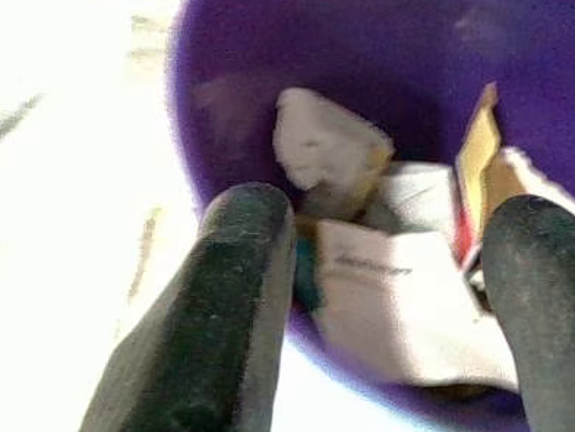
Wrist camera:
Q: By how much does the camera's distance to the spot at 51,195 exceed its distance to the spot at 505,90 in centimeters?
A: ~42.4 centimeters
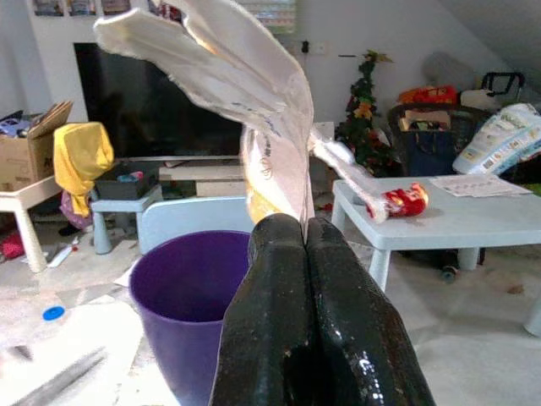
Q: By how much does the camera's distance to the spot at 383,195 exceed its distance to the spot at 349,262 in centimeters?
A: ~99.1 centimeters
